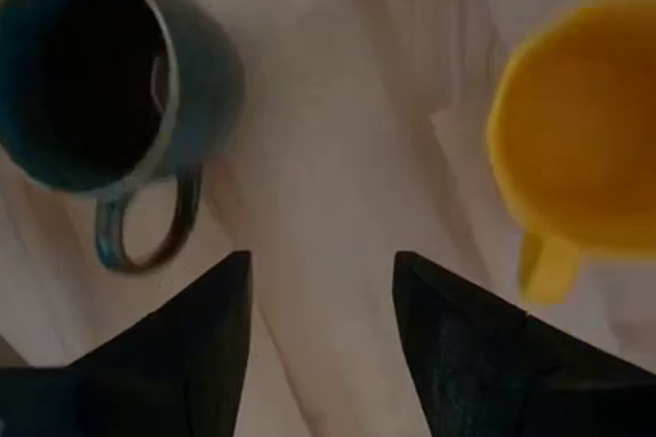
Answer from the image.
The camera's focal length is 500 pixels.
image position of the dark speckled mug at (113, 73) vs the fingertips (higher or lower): higher
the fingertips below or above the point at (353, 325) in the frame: above
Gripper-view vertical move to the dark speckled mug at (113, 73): up
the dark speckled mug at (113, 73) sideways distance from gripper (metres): 0.109 left
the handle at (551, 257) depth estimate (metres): 0.172
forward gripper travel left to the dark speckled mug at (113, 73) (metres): 0.194
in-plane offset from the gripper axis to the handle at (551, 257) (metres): 0.082 right and 0.025 down
